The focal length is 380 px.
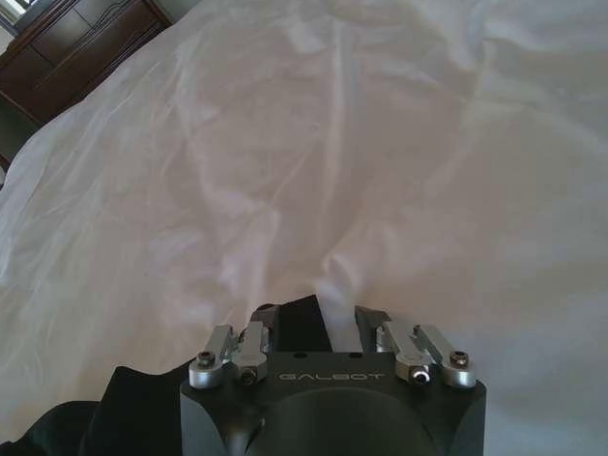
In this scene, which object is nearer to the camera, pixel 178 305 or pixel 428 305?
pixel 428 305

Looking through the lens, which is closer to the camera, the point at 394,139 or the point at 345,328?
the point at 345,328

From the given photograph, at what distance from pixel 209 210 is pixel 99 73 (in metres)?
2.611

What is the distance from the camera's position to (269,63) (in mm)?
520

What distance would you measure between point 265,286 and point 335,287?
0.221 feet

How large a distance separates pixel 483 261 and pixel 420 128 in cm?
14.3

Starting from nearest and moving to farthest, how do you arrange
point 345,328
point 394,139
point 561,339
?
point 561,339 < point 345,328 < point 394,139

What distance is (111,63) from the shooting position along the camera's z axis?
2.452m

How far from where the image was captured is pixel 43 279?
492mm

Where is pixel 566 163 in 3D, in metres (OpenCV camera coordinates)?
(0.137, -0.033, 0.197)

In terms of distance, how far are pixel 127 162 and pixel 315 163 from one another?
38.2cm

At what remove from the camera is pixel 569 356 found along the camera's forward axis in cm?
15.0

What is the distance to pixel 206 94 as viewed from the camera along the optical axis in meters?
0.573

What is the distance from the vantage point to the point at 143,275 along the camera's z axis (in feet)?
1.251

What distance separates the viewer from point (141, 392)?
27.6 cm

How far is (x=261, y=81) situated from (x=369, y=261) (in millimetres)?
352

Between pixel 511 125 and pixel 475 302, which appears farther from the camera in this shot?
pixel 511 125

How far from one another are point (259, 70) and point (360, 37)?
6.05 inches

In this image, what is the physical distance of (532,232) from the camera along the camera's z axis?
18.5 centimetres

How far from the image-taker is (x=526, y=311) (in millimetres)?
167

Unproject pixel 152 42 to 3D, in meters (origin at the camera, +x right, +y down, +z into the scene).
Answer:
(-0.472, -0.579, 1.172)

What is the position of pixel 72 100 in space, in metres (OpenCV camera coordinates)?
(-1.543, -0.847, 2.495)

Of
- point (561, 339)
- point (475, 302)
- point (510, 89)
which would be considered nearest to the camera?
point (561, 339)
